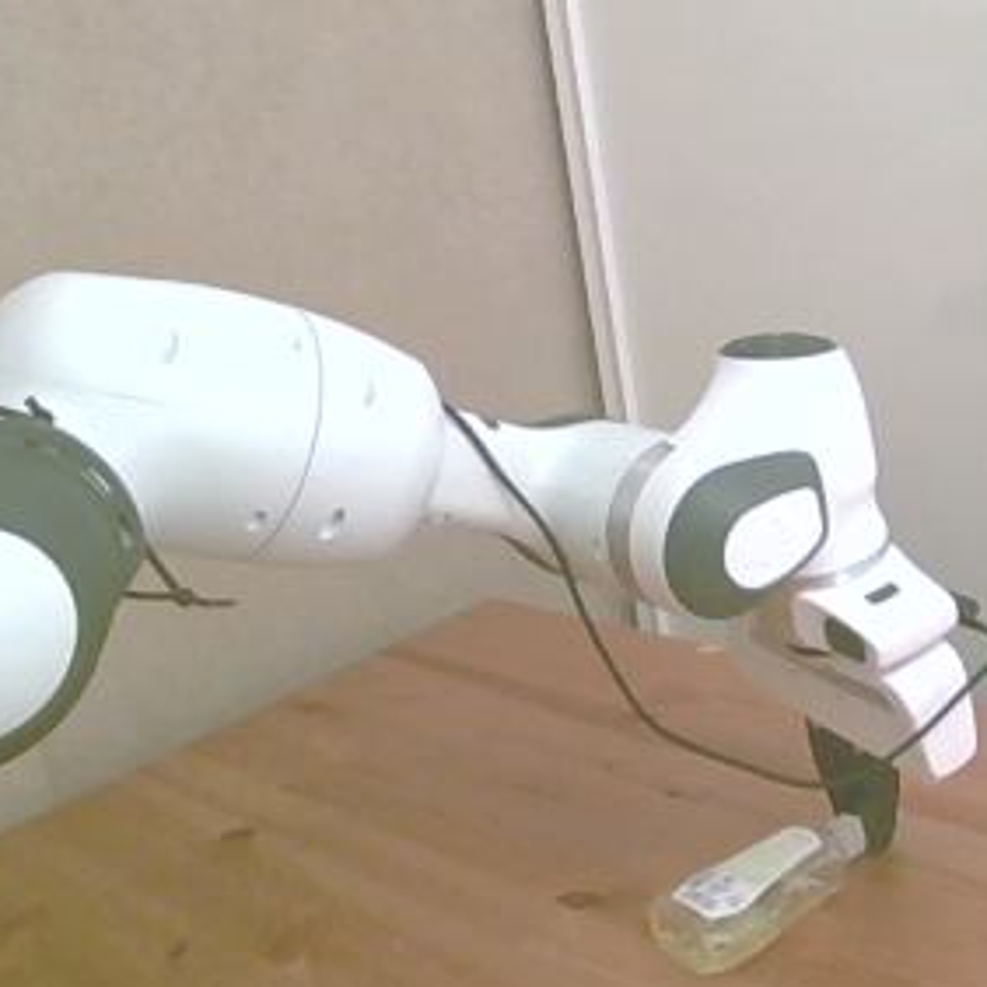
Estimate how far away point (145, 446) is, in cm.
49.6
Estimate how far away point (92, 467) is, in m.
0.464
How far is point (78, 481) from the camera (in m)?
0.456
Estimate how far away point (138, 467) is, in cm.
49.6
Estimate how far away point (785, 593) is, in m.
0.792
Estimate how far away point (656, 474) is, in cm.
71.8
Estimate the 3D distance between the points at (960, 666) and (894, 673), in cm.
4.2
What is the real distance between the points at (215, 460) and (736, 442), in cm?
29.1
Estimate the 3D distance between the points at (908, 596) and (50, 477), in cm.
47.7
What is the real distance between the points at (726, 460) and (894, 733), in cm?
20.2
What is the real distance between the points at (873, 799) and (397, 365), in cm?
44.7
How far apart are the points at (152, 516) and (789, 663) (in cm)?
45.6
